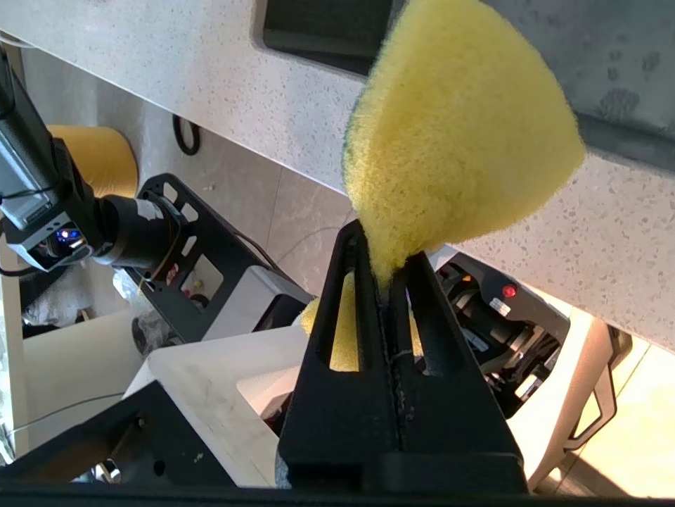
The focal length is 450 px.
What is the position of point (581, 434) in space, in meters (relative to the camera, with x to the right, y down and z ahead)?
(0.526, 0.389, 0.971)

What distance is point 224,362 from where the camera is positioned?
1.082 ft

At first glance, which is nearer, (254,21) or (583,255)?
(583,255)

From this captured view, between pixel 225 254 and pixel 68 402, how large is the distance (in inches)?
52.04

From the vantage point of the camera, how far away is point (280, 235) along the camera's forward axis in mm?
1729

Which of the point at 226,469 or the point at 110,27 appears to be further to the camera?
the point at 110,27

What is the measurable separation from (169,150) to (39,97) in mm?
1460

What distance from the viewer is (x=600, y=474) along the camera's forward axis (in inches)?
45.05

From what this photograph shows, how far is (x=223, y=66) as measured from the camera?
19.28 inches

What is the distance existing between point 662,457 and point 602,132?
3.257ft

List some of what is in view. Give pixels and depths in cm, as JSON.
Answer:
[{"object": "sponge", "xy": [458, 140], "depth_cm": 10.0}]

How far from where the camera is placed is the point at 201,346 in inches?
13.01

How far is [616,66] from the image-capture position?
465 millimetres

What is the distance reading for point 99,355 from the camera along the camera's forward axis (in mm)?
1820

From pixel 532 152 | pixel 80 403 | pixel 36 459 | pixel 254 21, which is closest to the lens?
pixel 532 152

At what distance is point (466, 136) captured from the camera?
101 mm

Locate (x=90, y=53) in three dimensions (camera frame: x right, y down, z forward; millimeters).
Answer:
(-366, -295, 663)

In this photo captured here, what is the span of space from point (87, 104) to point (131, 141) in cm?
48.7
